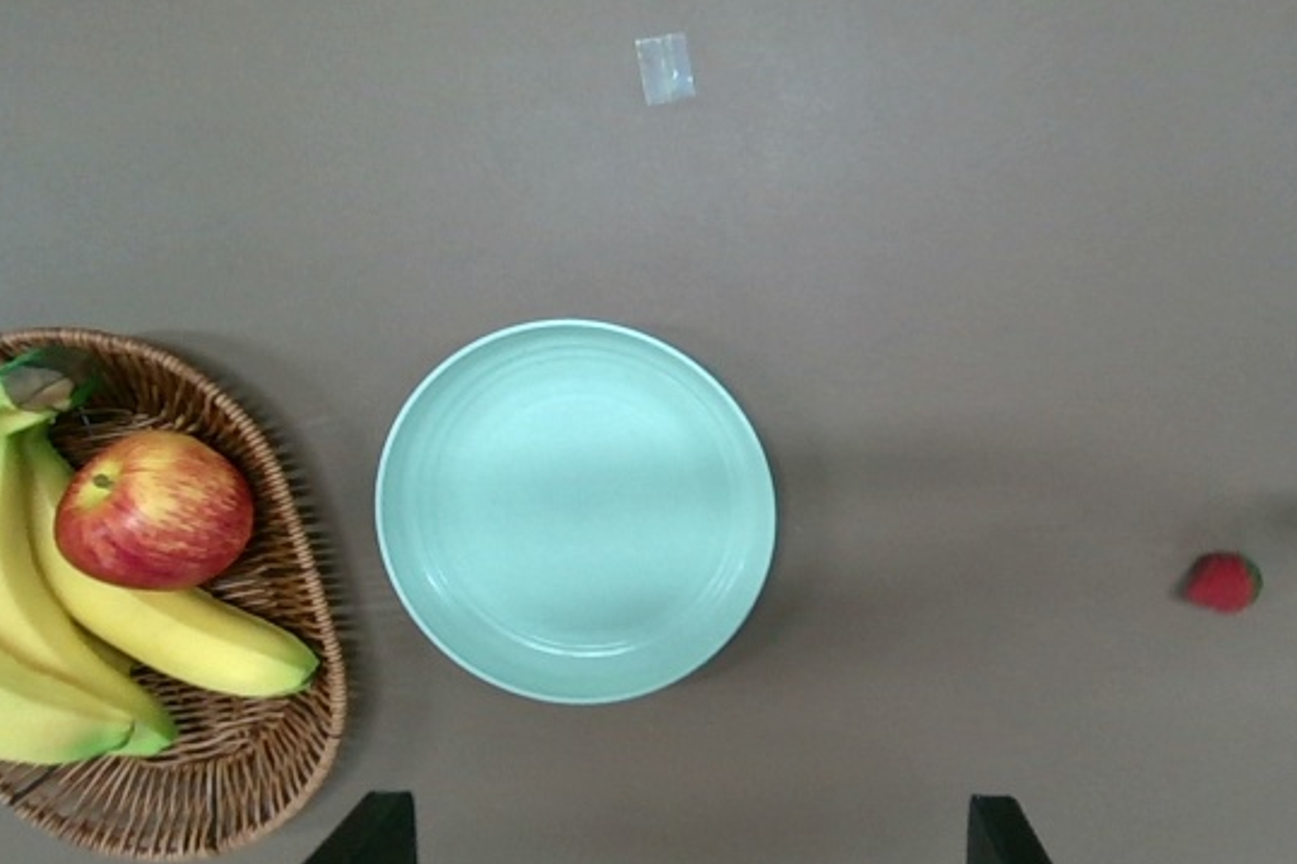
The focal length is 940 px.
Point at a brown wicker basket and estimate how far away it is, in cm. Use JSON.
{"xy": [246, 764], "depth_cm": 50.0}
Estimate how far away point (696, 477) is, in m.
0.480
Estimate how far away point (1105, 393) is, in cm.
48.3
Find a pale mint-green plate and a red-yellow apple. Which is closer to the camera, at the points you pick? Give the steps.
Pale mint-green plate: pixel (578, 513), depth ≈ 48.4 cm
Red-yellow apple: pixel (155, 513), depth ≈ 40.7 cm
Compare the depths: 40.7 < 48.4
Closer to the camera: red-yellow apple
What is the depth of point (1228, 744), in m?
0.526
